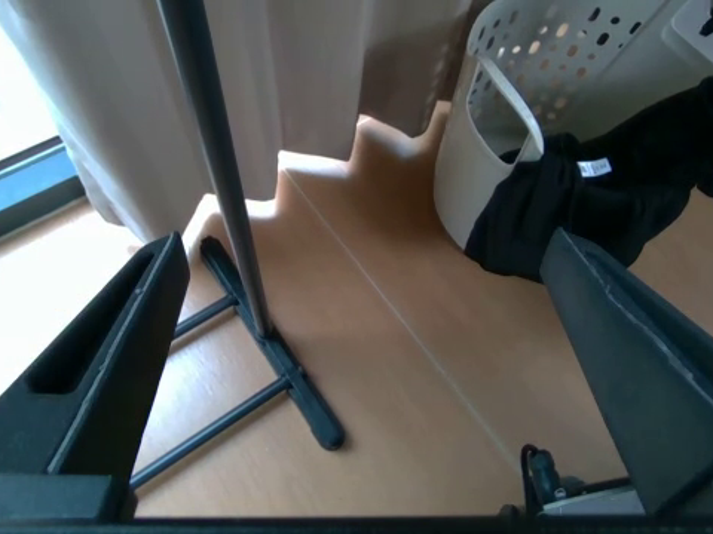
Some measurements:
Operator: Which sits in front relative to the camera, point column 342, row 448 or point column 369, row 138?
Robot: point column 342, row 448
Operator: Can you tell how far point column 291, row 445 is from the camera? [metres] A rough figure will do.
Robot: approx. 0.73 meters
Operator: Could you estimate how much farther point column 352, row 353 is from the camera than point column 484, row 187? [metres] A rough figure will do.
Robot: approx. 0.13 meters
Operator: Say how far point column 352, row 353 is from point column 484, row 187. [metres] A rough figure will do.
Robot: approx. 0.34 meters
